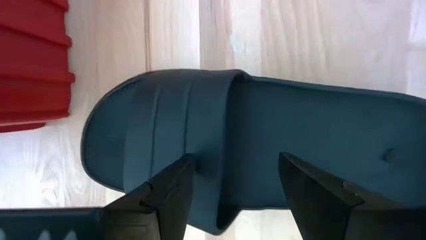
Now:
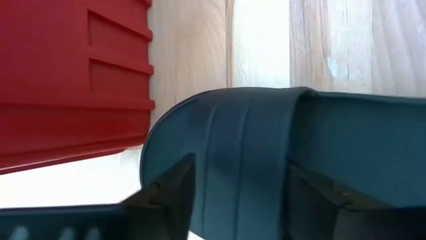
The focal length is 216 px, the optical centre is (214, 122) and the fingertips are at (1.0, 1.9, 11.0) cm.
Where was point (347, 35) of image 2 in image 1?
[244, 15]
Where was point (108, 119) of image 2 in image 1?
[17, 88]
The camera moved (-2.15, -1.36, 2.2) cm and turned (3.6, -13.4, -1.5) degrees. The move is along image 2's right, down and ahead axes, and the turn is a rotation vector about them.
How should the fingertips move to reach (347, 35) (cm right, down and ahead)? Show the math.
Same point in image 1: (244, 15)
Lens distortion: small
Without the rotation = (244, 15) rotated by (-3.6, 13.4, 1.5) degrees = (299, 27)
Shift in x = 299 - 347 = -48 px
Pixels from centre = 299 - 214 = 85 px
Depth = (focal length * move right - pixels from centre * move ahead) / shift = (216 * (-2.15) - 85 * 2.2) / (-48) = (-464.4 - 187) / (-48) = -651.4 / (-48) = 13.6 cm
Right of the camera ~ 8.5 cm
Down from the camera ~ -5.6 cm
Offset = (right, down, depth) - fingertips = (8.5, -5.6, 13.6) - (1.0, 1.9, 11.0) = (7.5, -7.5, 2.6) cm
Is that point where the fingertips would close? no
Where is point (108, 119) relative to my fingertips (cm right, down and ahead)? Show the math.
Same point in image 1: (17, 88)
Lens distortion: small
Without the rotation = (17, 88) rotated by (-3.6, 13.4, 1.5) degrees = (96, 102)
Shift in y = 102 - 119 = -17 px
Pixels from centre = 102 - 122 = -20 px
Depth = (focal length * move down - pixels from centre * move ahead) / shift = (216 * (-1.36) - (-20) * 2.2) / (-17) = (-293.76 - (-44)) / (-17) = -249.76 / (-17) = 14.7 cm
Right of the camera = (x - centre x) * depth / focal length = (108 - 214) * 14.7 / 216 = -7.2 cm
Down from the camera = (y - centre y) * depth / focal length = (119 - 122) * 14.7 / 216 = -0.2 cm
Offset = (right, down, depth) - fingertips = (-7.2, -0.2, 14.7) - (1.0, 1.9, 11.0) = (-8.2, -2.1, 3.7) cm
Is that point where the fingertips would close? no
